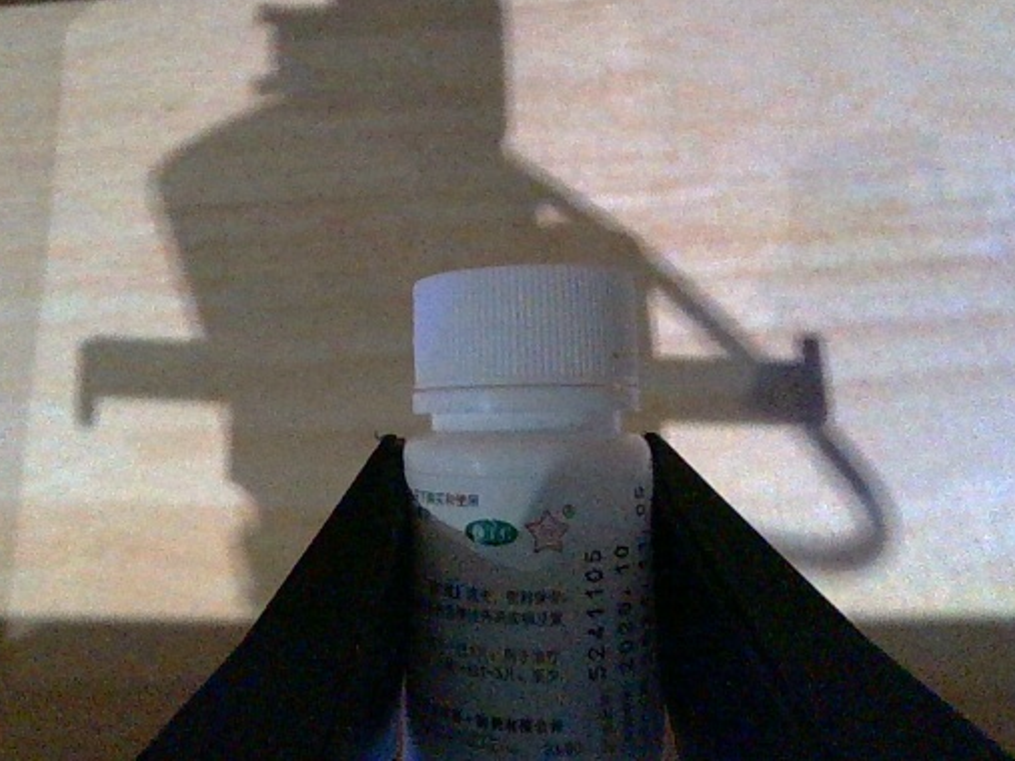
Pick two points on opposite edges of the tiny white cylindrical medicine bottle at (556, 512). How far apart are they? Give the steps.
True span ≈ 2.4 cm
Endpoints: (417, 512), (649, 512)
Apparent span = 649 - 417 = 232 px
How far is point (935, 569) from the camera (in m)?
0.17
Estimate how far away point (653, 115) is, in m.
0.20
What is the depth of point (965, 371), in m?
0.18
